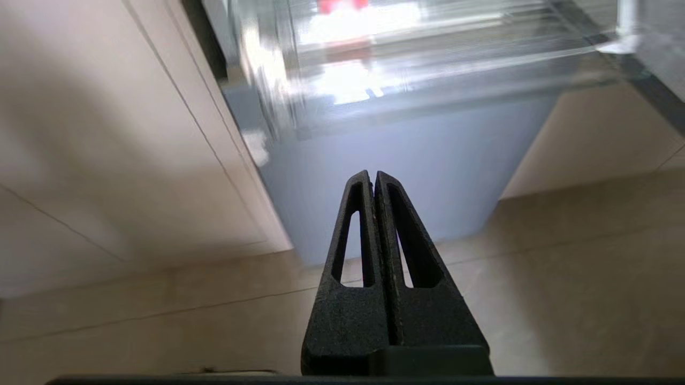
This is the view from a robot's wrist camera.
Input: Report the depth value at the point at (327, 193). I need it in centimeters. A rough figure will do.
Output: 81 centimeters.
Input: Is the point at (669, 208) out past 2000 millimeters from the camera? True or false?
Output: false
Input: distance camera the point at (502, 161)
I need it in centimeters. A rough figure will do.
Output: The depth is 82 centimeters.
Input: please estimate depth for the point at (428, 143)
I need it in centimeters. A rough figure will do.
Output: The camera is 73 centimeters from the point at (428, 143).
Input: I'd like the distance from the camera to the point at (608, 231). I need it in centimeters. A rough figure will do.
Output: Looks like 118 centimeters.
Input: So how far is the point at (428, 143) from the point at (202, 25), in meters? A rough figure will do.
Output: Roughly 0.47 meters.
